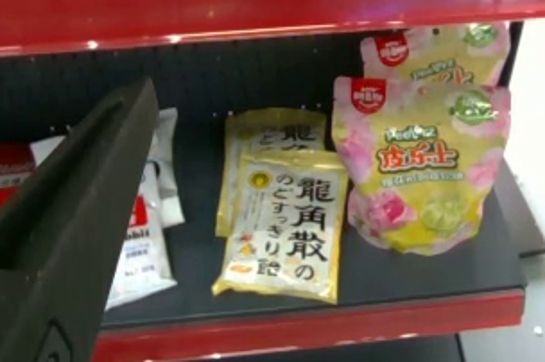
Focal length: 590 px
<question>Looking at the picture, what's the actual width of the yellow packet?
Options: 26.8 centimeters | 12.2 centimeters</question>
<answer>12.2 centimeters</answer>
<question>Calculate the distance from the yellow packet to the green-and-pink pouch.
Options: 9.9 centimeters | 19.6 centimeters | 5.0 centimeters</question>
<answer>19.6 centimeters</answer>
